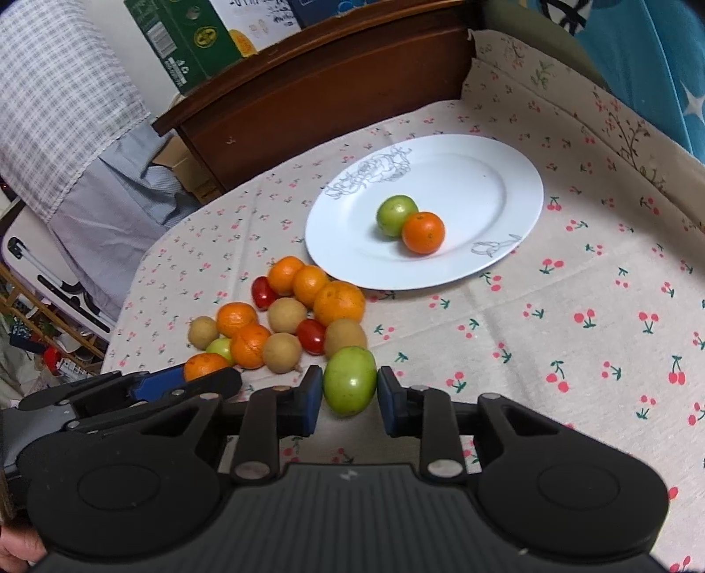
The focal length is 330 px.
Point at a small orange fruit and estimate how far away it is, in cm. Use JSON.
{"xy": [339, 299], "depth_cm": 20.6}
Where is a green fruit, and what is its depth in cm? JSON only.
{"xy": [351, 370], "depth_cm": 14.2}
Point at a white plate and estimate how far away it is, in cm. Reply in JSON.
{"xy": [478, 184], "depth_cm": 25.3}
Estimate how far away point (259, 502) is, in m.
0.047
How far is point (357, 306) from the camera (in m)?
0.207
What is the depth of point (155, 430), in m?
0.069
